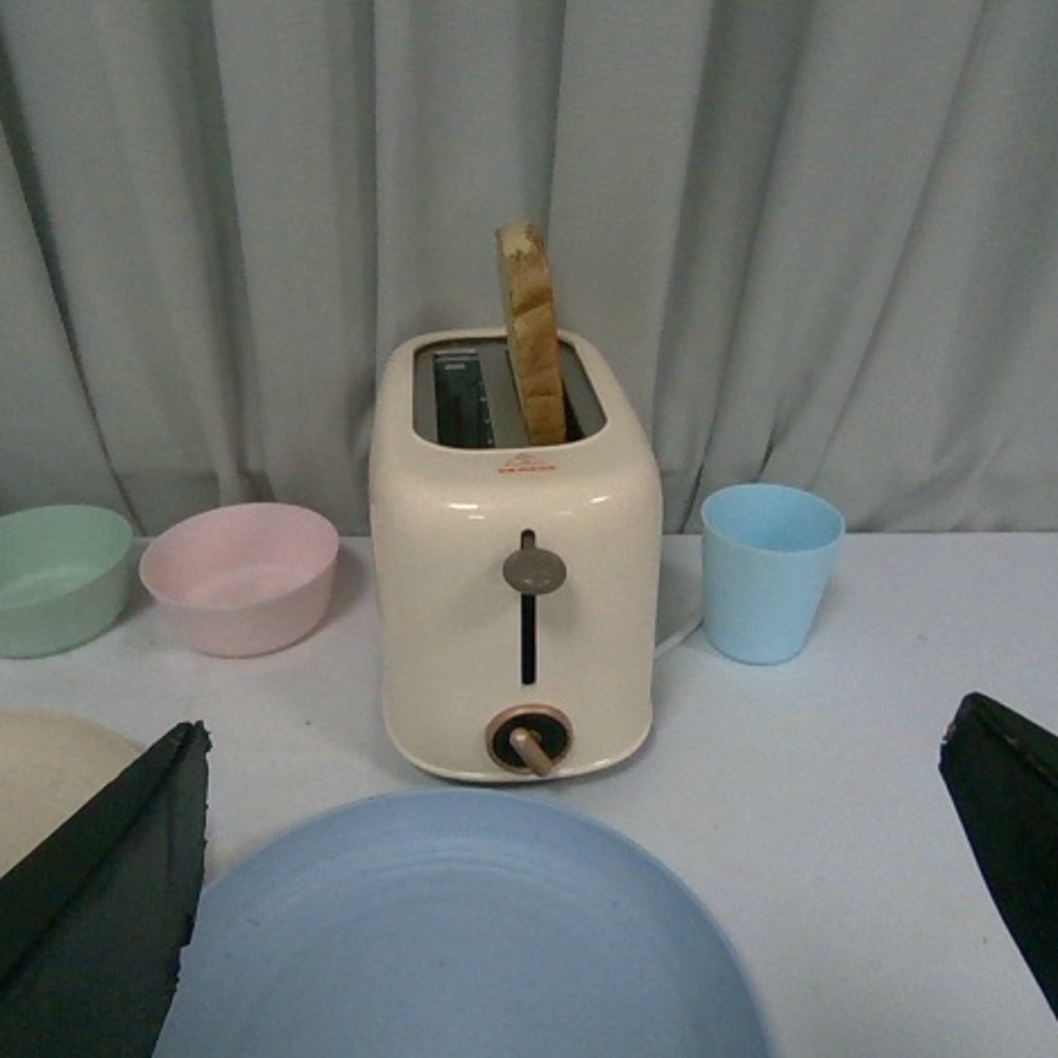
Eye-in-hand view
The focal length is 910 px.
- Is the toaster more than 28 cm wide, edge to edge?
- no
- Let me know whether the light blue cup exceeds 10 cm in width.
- no
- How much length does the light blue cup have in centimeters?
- 10.0 cm
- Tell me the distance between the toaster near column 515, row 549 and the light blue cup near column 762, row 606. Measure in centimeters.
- 18.9 cm
